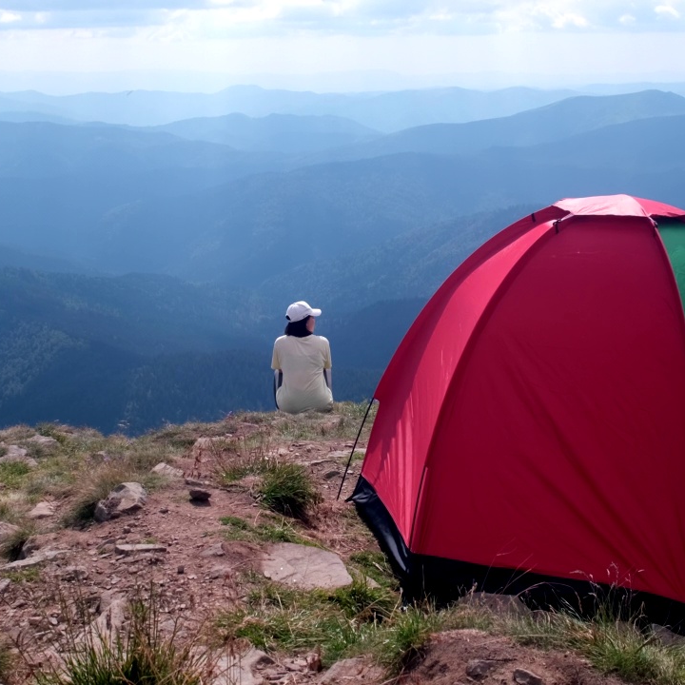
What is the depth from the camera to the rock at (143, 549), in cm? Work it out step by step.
Edge pixels: (114, 549), (167, 548)
Physical span across the view ≈ 39.2 cm
Span in pixels = √((167 − 114)² + (549 − 548)²) = 53 px
Focal length ≈ 770 px
Distance from the camera = focal length × physical span ÷ span in pixels = 770 × 39.2 ÷ 53 = 569.5 cm
